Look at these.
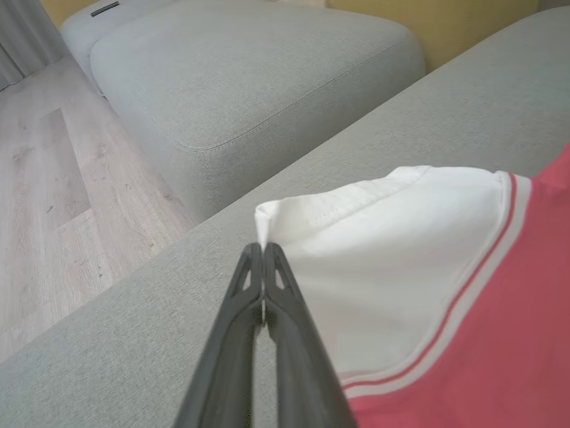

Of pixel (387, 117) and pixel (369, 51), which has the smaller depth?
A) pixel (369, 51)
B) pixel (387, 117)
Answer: B
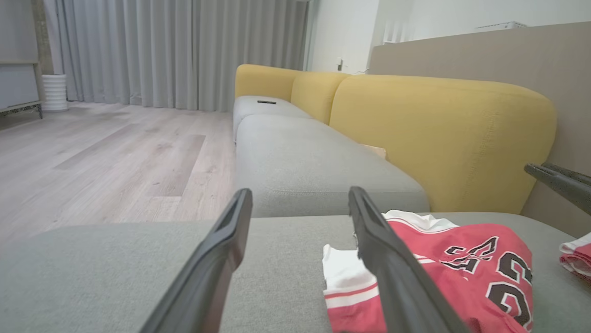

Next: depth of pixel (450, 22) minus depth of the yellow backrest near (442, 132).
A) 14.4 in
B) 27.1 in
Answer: B
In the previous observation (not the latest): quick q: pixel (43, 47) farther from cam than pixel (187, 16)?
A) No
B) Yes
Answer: B
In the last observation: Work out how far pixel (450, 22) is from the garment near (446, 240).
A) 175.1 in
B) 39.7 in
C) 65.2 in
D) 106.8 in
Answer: C
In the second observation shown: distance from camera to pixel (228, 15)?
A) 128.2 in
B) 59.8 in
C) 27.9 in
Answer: A
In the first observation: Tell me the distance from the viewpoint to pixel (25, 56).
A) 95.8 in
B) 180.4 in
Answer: A
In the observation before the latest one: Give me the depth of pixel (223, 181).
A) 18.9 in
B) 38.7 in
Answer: A
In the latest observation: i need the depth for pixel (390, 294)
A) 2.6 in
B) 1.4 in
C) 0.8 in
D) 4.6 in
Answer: A
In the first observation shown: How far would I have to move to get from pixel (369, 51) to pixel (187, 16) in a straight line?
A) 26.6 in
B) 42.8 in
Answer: A
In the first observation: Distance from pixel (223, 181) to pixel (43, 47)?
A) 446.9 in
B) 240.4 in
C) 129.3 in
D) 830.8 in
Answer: C
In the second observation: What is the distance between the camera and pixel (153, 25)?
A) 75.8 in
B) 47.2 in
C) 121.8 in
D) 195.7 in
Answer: C
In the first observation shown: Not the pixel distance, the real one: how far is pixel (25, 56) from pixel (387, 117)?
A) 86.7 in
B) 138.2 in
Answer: B
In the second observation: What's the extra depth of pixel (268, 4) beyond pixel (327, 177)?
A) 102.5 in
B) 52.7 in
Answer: A
